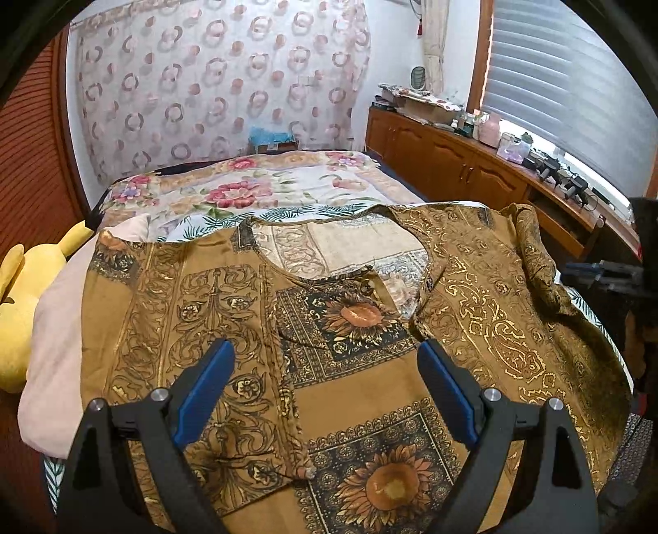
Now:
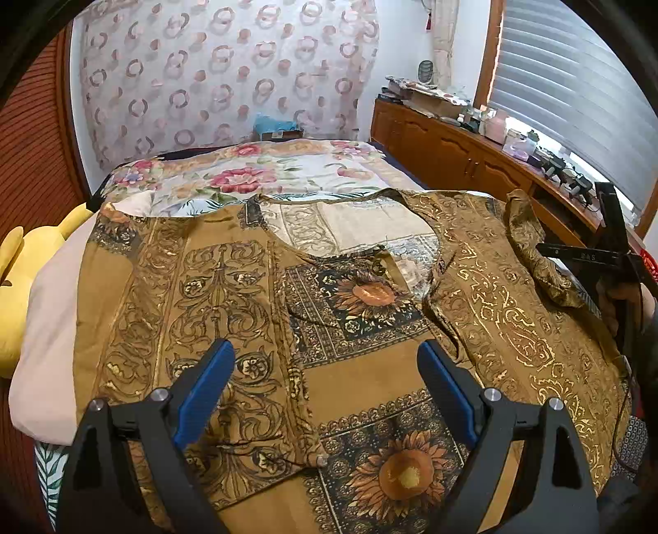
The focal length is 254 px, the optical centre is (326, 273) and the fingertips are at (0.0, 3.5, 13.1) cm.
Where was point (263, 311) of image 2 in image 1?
[256, 335]
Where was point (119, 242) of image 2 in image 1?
[118, 270]
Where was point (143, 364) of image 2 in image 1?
[145, 386]
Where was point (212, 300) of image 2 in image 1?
[207, 325]
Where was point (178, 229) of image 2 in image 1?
[174, 254]
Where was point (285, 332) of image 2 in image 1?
[276, 355]
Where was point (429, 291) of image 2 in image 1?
[415, 309]
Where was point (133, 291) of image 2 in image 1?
[133, 318]
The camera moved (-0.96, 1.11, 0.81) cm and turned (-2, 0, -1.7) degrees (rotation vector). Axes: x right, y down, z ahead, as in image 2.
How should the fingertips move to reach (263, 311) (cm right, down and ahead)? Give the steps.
Same point in image 1: (256, 335)
Lens distortion: too large to triangulate
Depth by eye ≈ 17.2 cm
Right of the camera ≈ -4.4 cm
Down from the camera ≈ 2.7 cm
Offset = (right, down, depth) − fingertips = (-4.4, 2.7, 17.2) − (0.0, 3.5, 13.1) = (-4.4, -0.8, 4.1) cm
Is that point where the fingertips would close? no
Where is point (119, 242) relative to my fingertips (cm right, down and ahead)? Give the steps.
Same point in image 1: (118, 270)
Lens distortion: too large to triangulate
Depth by eye ≈ 14.7 cm
Right of the camera ≈ -16.1 cm
Down from the camera ≈ -2.4 cm
Offset = (right, down, depth) − fingertips = (-16.1, -2.4, 14.7) − (0.0, 3.5, 13.1) = (-16.1, -5.9, 1.6) cm
Is that point where the fingertips would close? no
